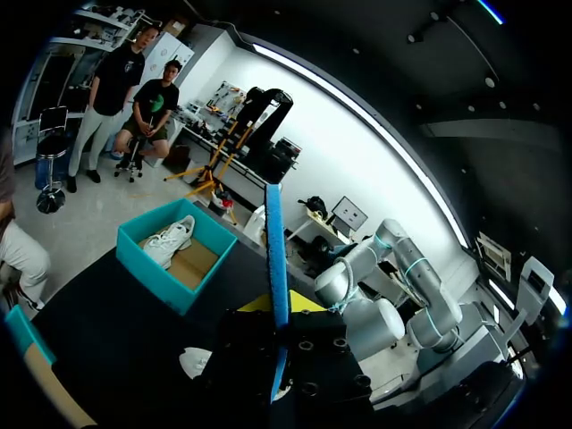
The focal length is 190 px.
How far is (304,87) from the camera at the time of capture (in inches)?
101.33

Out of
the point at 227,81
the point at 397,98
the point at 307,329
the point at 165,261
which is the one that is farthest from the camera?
the point at 227,81

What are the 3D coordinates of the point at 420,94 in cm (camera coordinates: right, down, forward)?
(204.5, -187.6, 180.6)

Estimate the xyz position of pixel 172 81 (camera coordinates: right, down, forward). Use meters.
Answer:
(-1.793, -2.206, 2.031)

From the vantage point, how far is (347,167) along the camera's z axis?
9.590 feet

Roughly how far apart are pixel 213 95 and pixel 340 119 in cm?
228.5

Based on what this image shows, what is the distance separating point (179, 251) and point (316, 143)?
2.733m

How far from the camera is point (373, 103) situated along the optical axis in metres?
2.216

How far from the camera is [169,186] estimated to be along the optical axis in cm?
228.0

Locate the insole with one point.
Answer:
(277, 259)

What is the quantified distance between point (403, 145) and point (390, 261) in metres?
2.049

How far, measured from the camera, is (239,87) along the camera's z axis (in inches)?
103.52

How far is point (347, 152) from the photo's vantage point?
2848mm

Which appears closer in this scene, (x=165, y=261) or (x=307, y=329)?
(x=307, y=329)

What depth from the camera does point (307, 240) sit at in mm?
3455

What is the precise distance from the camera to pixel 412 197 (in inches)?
116.97

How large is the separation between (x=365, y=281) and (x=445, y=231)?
7.320 feet

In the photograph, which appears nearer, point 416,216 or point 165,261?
point 165,261
